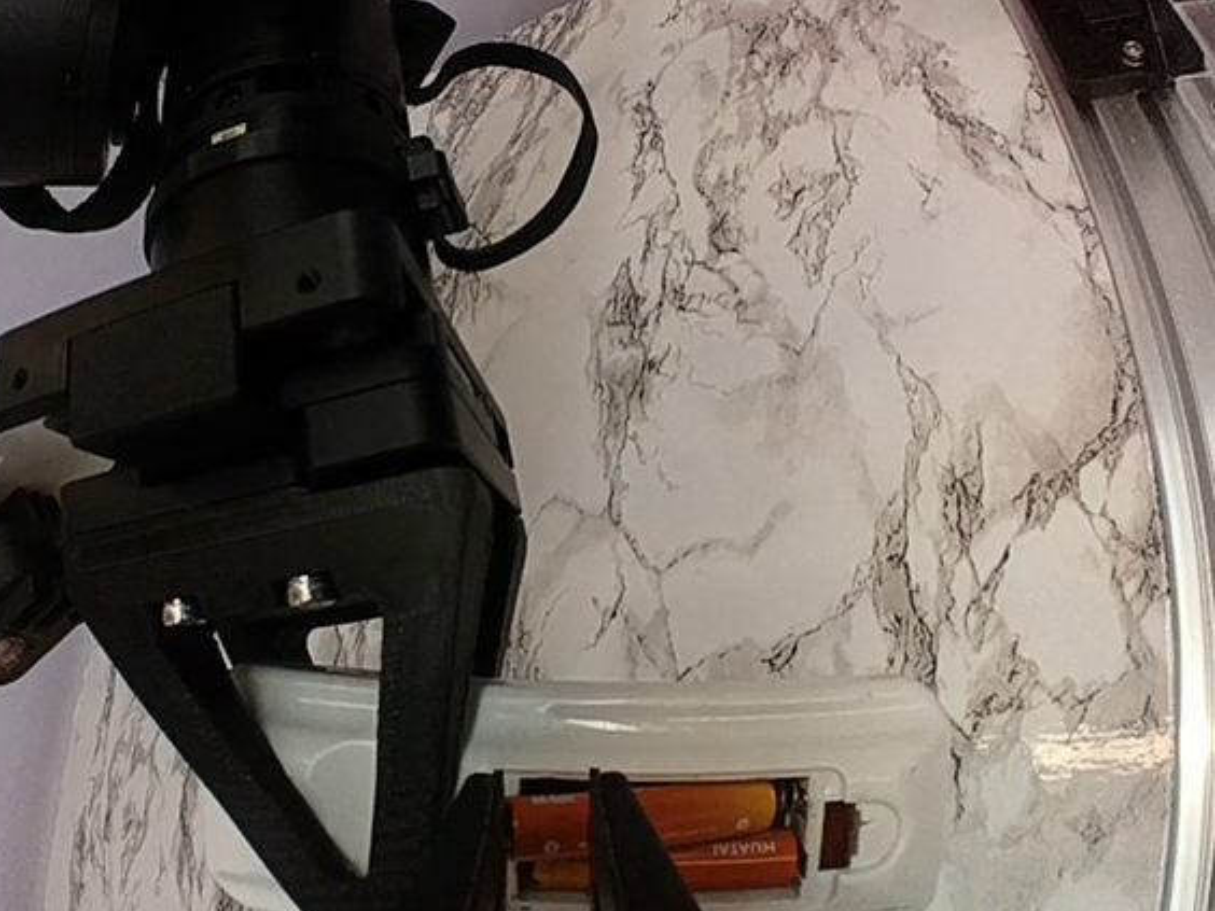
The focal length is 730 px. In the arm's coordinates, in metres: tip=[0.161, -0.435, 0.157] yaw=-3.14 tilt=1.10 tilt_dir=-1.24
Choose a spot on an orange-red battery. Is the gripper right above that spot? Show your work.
Orange-red battery: at (690, 815)
Spot straight below the gripper: (573, 806)
Offset right in the picture: about 0.014 m
Offset up in the picture: about -0.002 m
Picture right, in the arm's axes = (cos(yaw), sin(yaw)) = (cos(-3.14), sin(-3.14)) = (-1.000, -0.002)
Picture up, in the arm's axes = (-sin(yaw), cos(yaw)) = (0.002, -1.000)
Move = offset right * picture right + offset up * picture up = 0.014 * (-1.000, -0.002) + (-0.002) * (0.002, -1.000) = (-0.014, 0.002) m
Goal = tip + move = (0.161, -0.435) + (-0.014, 0.002) = (0.147, -0.433) m
Distance to move = sqrt((-0.014)^2 + 0.002^2) = 0.014 m
Lined up (within 0.02 m)? 0.014 < 0.02, so yes
